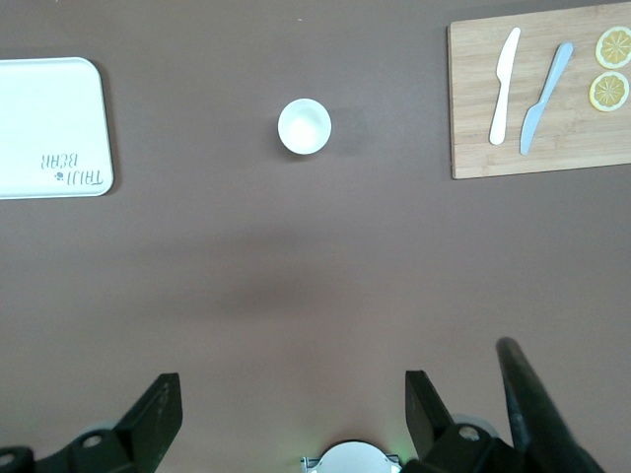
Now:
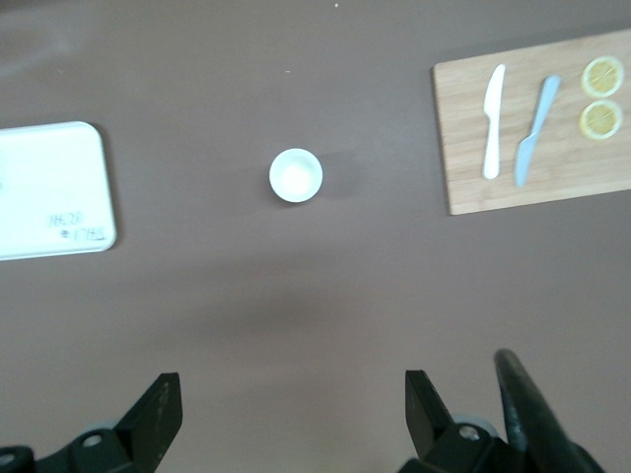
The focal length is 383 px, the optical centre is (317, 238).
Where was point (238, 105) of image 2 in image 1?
[246, 52]
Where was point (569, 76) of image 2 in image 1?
[583, 44]
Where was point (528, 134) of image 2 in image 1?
[537, 101]
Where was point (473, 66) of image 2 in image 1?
[489, 27]
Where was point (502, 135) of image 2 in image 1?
[511, 101]
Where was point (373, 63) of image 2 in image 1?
[388, 17]
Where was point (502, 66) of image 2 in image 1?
[518, 29]
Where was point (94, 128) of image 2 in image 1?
[93, 66]
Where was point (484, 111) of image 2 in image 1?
[496, 75]
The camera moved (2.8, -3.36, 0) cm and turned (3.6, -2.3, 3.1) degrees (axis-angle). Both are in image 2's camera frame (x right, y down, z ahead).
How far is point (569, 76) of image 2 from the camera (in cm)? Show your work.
Same point in image 1: (583, 44)
Lens distortion: small
Corrected for the turn = (583, 44) rotated by (-3.6, 2.3, -3.1) degrees = (587, 54)
Parallax in y = 54 - 76 = -22 px
Pixels from centre = 54 - 238 = -184 px
Depth = (focal length * move down - pixels from centre * move ahead) / parallax = (383 * (-3.36) - (-184) * 0) / (-22) = (-1286.88 - 0) / (-22) = -1286.88 / (-22) = 58.5 cm
